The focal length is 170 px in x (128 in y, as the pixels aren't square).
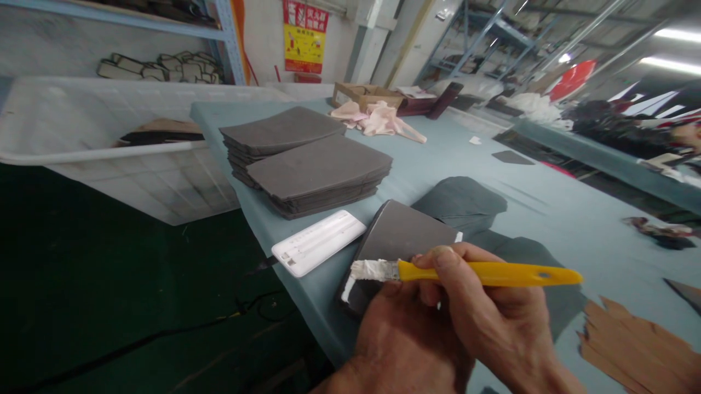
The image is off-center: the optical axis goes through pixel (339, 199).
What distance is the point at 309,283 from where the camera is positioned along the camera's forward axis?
9.51 inches

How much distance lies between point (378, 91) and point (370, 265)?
104.1cm

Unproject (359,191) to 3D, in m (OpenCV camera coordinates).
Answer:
(0.039, -0.021, 0.341)

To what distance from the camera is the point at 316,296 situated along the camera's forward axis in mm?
231

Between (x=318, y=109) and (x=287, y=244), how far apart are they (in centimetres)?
86.0

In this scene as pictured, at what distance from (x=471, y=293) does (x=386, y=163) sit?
0.792ft

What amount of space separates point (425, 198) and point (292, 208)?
0.860 feet

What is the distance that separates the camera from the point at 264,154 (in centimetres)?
26.6

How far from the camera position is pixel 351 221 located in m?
0.297

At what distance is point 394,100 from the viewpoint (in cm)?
75.2

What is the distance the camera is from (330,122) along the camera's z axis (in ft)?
1.210

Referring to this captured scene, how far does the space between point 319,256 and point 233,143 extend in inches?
10.10

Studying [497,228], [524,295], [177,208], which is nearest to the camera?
[524,295]

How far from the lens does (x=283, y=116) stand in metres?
0.331

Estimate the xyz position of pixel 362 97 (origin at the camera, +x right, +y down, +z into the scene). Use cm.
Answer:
(8.8, -52.5, 67.1)

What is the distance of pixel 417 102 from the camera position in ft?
2.766

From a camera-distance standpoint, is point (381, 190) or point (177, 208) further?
point (177, 208)

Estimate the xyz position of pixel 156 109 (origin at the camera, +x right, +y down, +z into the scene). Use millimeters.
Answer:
(-975, -635, 924)

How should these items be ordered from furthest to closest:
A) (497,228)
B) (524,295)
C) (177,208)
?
(177,208) > (497,228) > (524,295)

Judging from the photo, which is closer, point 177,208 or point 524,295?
point 524,295

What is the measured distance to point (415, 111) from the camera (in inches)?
34.34

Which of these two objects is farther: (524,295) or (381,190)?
(381,190)

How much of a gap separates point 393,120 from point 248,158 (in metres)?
0.627
